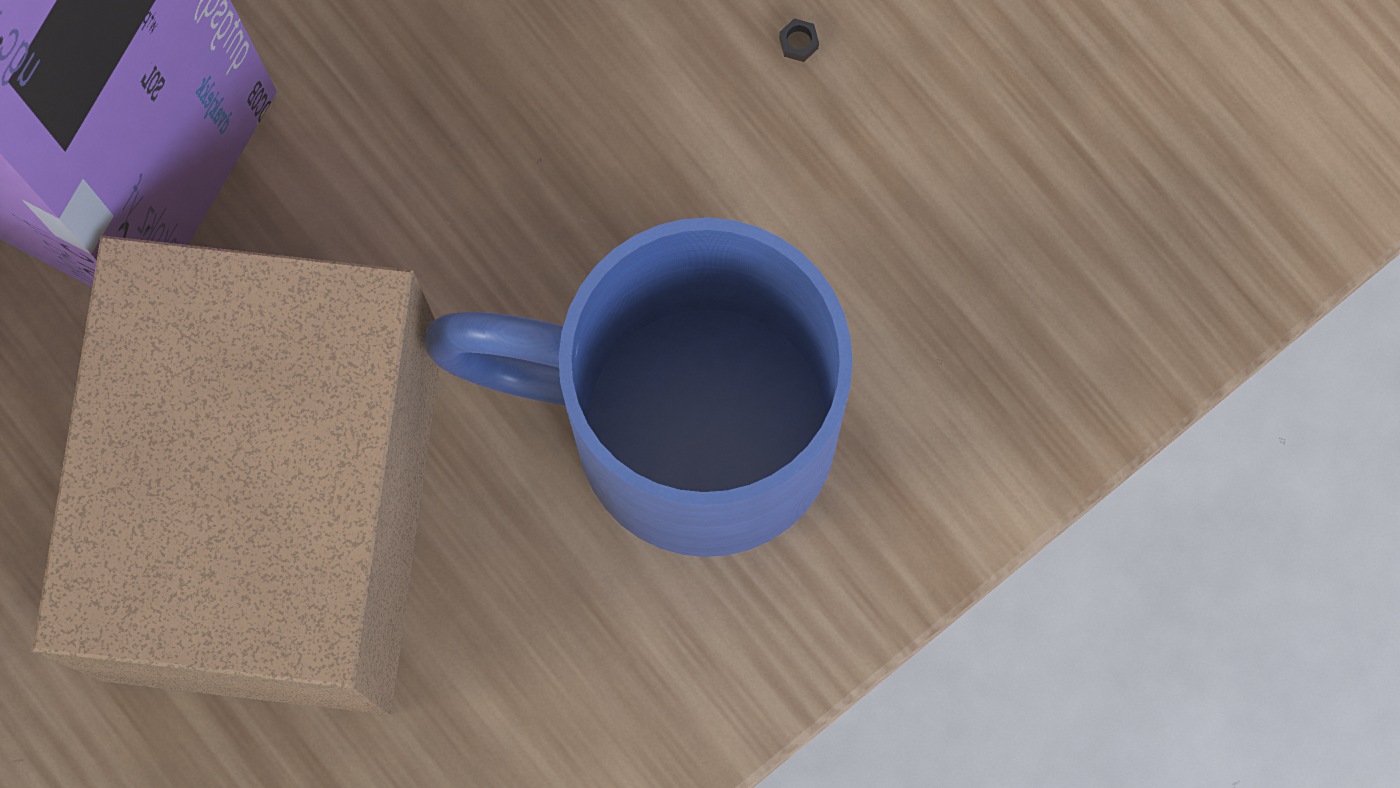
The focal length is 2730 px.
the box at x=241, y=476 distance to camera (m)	0.641
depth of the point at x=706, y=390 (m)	0.717
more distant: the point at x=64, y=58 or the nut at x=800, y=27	nut at x=800, y=27
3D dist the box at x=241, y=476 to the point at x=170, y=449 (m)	0.018
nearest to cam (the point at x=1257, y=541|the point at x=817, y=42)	point at x=817, y=42
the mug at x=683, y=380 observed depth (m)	0.717
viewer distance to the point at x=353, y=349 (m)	0.646
